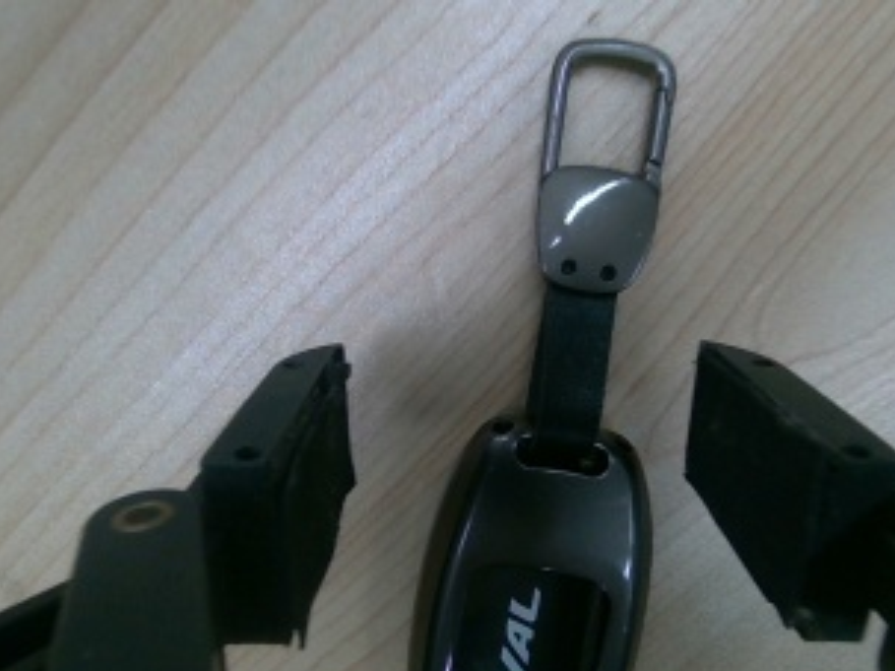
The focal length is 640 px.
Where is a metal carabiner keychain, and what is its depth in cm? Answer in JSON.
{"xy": [530, 604], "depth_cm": 11.5}
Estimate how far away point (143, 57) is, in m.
0.116
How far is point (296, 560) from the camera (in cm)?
7.3
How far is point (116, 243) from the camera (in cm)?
12.2
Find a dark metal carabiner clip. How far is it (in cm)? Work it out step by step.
Location: (595, 199)
Opposite edges: (583, 291), (619, 42)
Size in the image = sqrt((619 - 583)**2 + (291 - 42)**2) = 252 px
Real size ~ 4.3 cm
Depth = focal length * real size / size in the image = 640 * 4.3 / 252 = 10.9 cm
